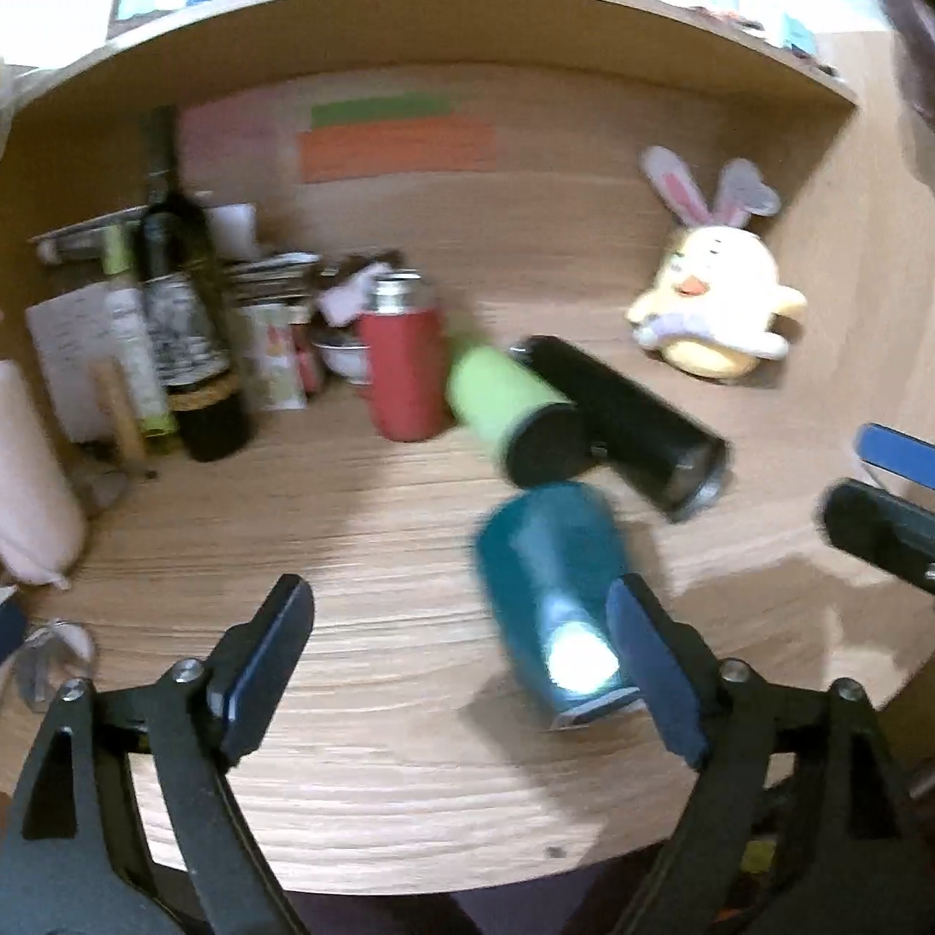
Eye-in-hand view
**Question:** Which direction, left or right as seen in the image, should the red flask be nudged to get it closer to the wine bottle at (174,248)? Format: JSON
**Answer:** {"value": "left"}

**Question:** One person says the wine bottle at (174,248) is left of the red flask in the camera view; another says right. Which word did the correct person use: right or left? Format: JSON
**Answer:** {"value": "left"}

